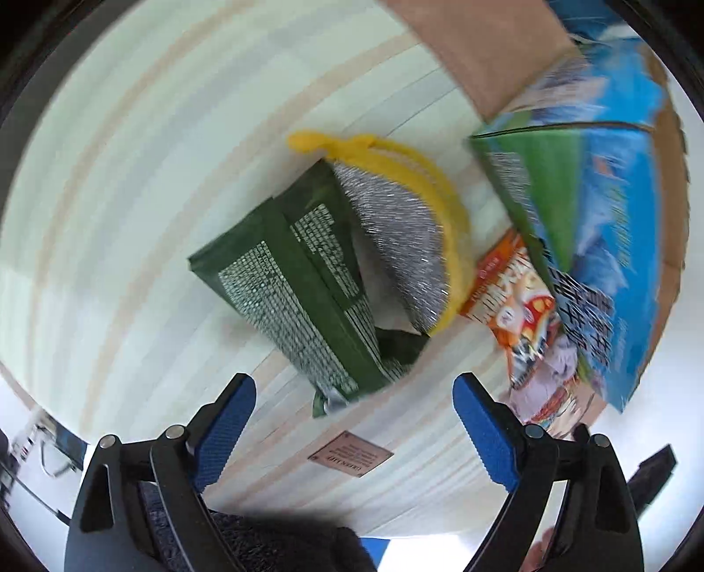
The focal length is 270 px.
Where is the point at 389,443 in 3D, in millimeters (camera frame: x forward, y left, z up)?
(175, -26, -105)

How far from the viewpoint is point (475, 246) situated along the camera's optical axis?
13.3 cm

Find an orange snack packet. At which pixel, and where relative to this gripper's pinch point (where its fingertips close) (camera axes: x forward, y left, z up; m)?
(515, 299), offset (0.015, -0.099, 0.034)

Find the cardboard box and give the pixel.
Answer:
[616, 198]

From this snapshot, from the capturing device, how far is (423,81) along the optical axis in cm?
9.3

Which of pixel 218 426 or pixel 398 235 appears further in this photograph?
pixel 398 235

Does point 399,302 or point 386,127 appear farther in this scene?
point 399,302

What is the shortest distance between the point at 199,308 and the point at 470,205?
0.457 ft

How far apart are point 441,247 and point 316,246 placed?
0.046 meters

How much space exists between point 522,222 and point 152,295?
0.186 m

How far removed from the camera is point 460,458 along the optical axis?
0.719ft

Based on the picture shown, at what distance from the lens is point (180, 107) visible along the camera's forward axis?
7.3cm

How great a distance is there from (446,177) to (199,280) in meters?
0.122

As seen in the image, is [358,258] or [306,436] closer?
[358,258]

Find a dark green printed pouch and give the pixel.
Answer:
[290,299]

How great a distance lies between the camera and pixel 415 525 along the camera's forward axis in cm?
28.7

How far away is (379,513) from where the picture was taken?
231mm

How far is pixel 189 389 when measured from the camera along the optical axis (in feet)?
0.393

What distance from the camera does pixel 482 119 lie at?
106 millimetres

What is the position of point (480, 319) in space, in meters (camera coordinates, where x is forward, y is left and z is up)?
(0.148, -0.075, -0.012)
